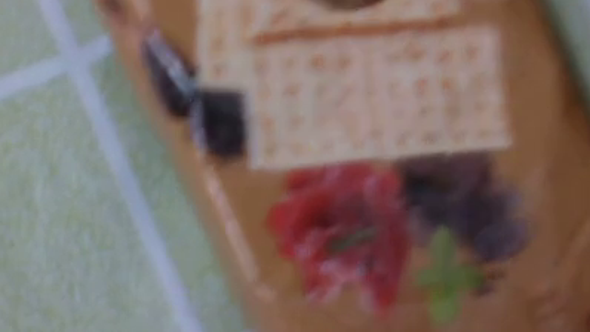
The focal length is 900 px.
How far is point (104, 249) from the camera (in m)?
0.130
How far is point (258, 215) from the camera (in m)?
0.116
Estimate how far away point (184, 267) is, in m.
0.132
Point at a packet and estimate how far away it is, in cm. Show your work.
Position in the image: (346, 64)
Endpoints: (212, 239), (562, 59)
Size in pixels = sqrt((562 - 212)**2 + (239 - 59)**2) = 394 px
Actual size ~ 5.6 cm
Depth = focal length * actual size / size in pixels = 900 * 5.6 / 394 = 12.8 cm
